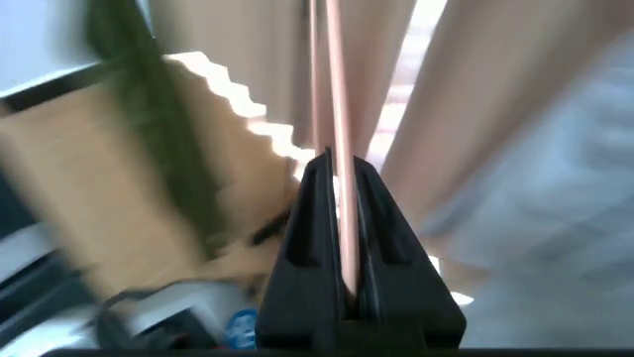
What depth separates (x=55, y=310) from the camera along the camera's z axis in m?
0.379

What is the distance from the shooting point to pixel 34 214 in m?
0.404

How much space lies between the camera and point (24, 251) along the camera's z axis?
0.375 m

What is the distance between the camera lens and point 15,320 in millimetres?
363

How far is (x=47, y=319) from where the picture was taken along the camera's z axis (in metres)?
0.374

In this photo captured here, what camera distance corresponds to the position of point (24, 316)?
1.207 ft
